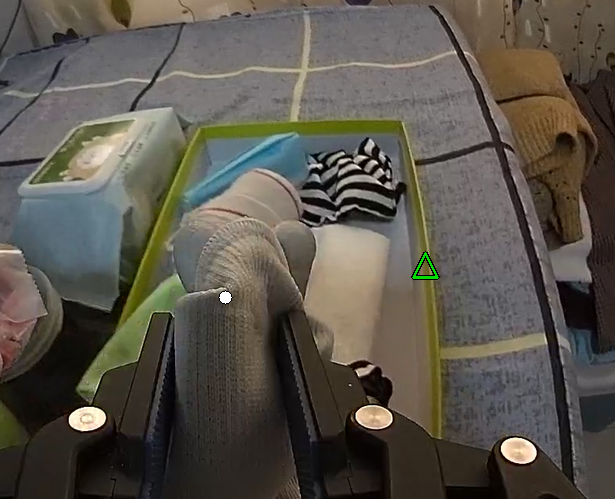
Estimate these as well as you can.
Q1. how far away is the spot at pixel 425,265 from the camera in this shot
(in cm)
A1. The scene depth at the spot at pixel 425,265 is 24.5 centimetres.

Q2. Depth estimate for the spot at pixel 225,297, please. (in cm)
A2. Relative to the camera, the spot at pixel 225,297 sits at a depth of 9.8 centimetres.

